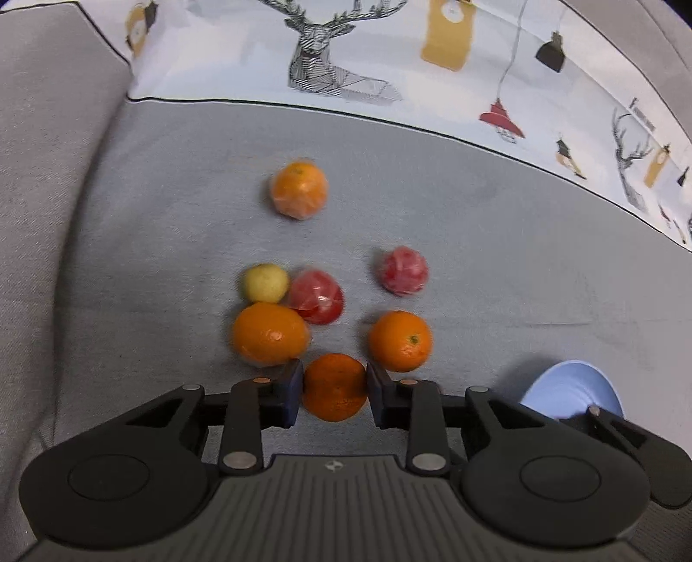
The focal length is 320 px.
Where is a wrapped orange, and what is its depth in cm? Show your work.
Pixel: (299, 189)
Opposite edges: (274, 207), (324, 173)
Apparent span = √((324 − 274)² + (207 − 173)²) = 60 px
Physical span ≈ 3.9 cm
Depth = focal length × physical span / apparent span = 320 × 3.9 / 60 = 20.8 cm
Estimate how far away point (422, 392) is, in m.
0.095
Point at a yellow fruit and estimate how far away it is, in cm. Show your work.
Pixel: (265, 283)
Opposite edges: (241, 283), (289, 283)
Apparent span = 289 − 241 = 48 px
Physical span ≈ 2.9 cm
Depth = focal length × physical span / apparent span = 320 × 2.9 / 48 = 19.3 cm
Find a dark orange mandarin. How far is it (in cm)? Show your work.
Pixel: (335, 386)
Opposite edges: (334, 353), (334, 422)
Apparent span = 422 − 353 = 69 px
Physical span ≈ 3.2 cm
Depth = focal length × physical span / apparent span = 320 × 3.2 / 69 = 14.8 cm
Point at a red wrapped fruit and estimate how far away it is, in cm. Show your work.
Pixel: (317, 296)
Opposite edges: (292, 277), (339, 316)
Apparent span = √((339 − 292)² + (316 − 277)²) = 61 px
Physical span ≈ 3.6 cm
Depth = focal length × physical span / apparent span = 320 × 3.6 / 61 = 18.9 cm
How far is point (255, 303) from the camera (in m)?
0.173
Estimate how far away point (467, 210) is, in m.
0.269
